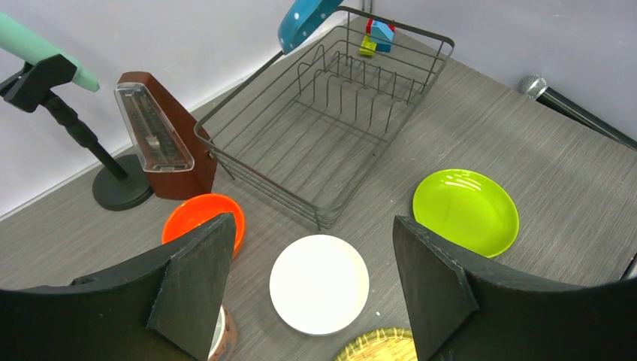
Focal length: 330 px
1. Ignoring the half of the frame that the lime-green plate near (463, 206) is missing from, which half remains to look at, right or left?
right
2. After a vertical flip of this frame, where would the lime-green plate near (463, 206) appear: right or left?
right
